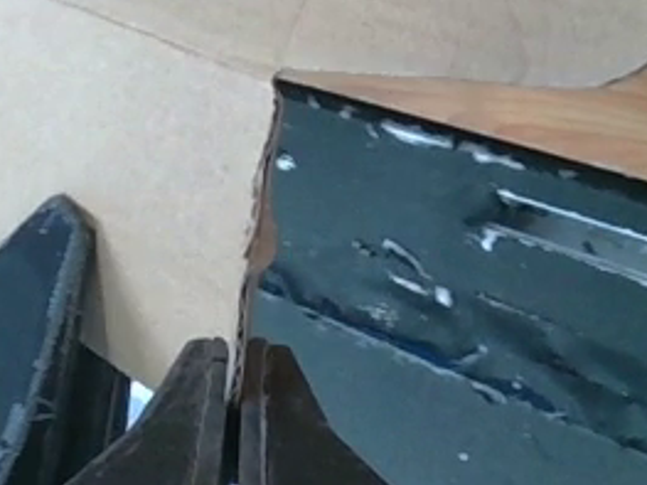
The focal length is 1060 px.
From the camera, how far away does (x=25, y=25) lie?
0.674ft

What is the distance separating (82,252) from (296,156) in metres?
0.12

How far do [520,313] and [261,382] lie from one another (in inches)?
5.93

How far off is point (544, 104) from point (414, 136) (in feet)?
0.12

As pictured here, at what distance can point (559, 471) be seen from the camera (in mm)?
270

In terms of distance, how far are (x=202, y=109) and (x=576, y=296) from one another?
0.11m

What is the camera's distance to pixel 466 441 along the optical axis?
286mm

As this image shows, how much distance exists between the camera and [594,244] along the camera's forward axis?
247 millimetres

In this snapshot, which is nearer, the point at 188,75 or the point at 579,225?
the point at 188,75

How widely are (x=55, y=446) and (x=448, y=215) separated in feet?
0.42

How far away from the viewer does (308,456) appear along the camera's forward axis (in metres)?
0.10

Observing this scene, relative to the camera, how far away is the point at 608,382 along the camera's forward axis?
10.05 inches

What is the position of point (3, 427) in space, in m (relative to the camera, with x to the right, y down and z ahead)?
(-0.053, 0.030, 0.169)

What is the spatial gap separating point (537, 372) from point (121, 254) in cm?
12.3

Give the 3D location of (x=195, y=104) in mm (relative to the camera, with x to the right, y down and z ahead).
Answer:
(-23, -24, 182)

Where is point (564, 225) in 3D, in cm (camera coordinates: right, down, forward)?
(5.5, -0.4, 25.0)

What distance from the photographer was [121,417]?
192 mm

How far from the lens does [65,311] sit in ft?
0.58

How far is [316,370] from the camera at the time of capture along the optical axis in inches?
12.23
